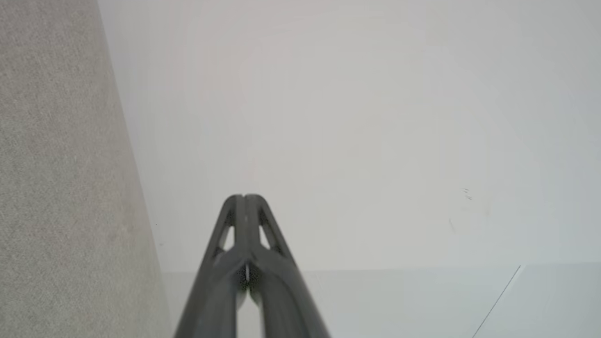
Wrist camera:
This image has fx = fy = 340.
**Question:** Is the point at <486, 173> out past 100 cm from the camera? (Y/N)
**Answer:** N

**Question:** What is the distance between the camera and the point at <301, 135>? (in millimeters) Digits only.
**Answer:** 613

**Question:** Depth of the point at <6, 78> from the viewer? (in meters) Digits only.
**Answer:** 0.164

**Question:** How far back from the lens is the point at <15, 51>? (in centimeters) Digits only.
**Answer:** 17.0

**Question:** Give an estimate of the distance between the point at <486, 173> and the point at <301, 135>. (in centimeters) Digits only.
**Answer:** 35.7

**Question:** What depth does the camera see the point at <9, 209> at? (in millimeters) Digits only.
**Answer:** 168

